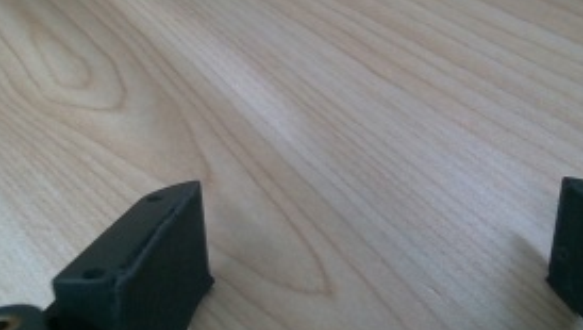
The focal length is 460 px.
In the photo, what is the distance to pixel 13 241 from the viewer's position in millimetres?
117

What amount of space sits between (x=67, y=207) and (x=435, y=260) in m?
0.091

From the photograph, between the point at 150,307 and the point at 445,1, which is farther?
the point at 445,1

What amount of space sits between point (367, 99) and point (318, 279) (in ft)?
0.174

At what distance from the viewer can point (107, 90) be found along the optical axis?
13.9 cm

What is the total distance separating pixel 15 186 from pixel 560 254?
12.9 cm

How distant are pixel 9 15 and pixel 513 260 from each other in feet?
0.551

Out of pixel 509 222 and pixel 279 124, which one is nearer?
pixel 509 222

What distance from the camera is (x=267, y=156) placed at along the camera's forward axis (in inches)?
4.83

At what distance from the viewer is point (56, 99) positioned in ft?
0.457

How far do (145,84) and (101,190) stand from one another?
35 millimetres

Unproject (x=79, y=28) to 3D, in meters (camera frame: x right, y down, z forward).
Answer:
(-0.066, -0.043, 0.153)

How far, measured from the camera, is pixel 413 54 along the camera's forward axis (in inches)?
5.35

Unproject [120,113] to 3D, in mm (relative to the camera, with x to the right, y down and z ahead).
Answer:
(-47, -14, 134)

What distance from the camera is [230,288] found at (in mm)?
106

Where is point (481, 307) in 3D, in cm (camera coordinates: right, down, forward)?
(4.2, 3.1, 9.7)

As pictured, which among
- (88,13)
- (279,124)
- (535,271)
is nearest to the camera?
(535,271)

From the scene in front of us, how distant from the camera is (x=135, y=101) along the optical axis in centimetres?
13.6

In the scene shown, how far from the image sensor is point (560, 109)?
121 millimetres

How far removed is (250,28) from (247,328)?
0.091m

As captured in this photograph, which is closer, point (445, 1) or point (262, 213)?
point (262, 213)

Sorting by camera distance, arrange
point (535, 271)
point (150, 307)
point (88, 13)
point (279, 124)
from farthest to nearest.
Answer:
point (88, 13) > point (279, 124) > point (535, 271) > point (150, 307)

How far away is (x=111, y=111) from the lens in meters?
0.135
